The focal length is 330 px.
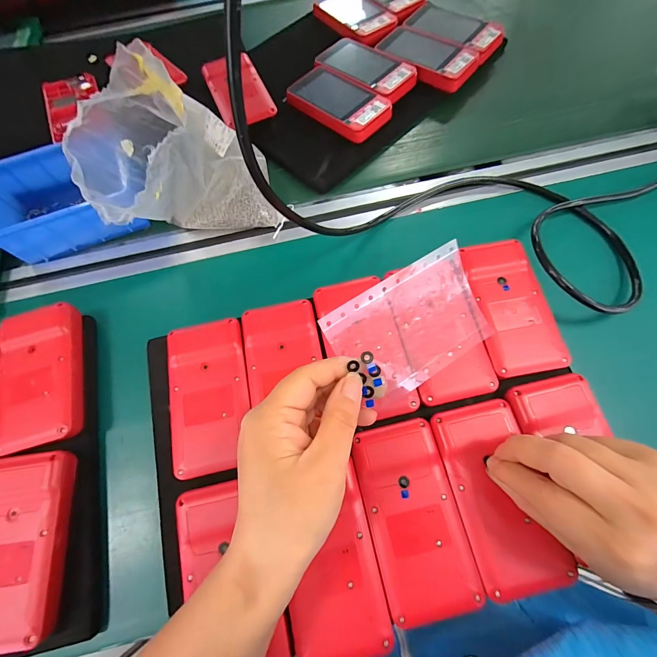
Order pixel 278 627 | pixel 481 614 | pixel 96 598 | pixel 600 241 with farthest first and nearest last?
pixel 600 241, pixel 481 614, pixel 96 598, pixel 278 627

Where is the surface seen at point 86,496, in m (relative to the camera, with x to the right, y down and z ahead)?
(-0.189, 0.131, 0.257)

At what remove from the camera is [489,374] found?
0.257m

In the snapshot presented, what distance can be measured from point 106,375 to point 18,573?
14.5 cm

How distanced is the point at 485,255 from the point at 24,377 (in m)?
0.407

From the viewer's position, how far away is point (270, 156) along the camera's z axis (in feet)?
1.259

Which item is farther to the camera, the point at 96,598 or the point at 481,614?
the point at 481,614

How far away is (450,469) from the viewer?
0.234m

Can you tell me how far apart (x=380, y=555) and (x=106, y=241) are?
39.3 cm

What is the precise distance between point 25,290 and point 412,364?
1.264 ft

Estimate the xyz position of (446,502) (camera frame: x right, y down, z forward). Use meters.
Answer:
(0.082, 0.120, 0.227)

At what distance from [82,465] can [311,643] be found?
21.4 cm

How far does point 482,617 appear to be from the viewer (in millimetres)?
258

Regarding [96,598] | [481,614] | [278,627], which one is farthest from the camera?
[481,614]

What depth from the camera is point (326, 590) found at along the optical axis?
21.3 cm

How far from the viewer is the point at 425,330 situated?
20.9 centimetres

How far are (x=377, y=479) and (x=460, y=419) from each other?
0.076 metres

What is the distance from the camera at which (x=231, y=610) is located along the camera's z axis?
159 millimetres

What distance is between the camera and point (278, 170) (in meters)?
0.375

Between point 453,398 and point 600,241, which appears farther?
point 600,241

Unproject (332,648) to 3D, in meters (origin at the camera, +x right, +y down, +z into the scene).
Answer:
(0.002, 0.198, 0.203)

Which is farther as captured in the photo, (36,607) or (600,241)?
(600,241)

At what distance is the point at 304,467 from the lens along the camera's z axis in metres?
0.164
